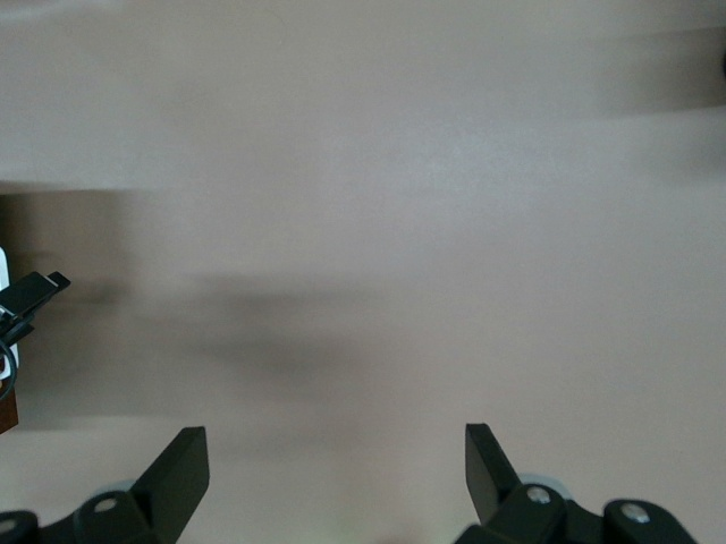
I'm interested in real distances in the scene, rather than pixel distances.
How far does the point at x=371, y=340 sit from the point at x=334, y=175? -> approx 245 mm
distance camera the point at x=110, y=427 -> Close to 692 mm.
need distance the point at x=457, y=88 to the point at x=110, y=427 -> I get 734 mm.
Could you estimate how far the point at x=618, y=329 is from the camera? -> 620 mm.
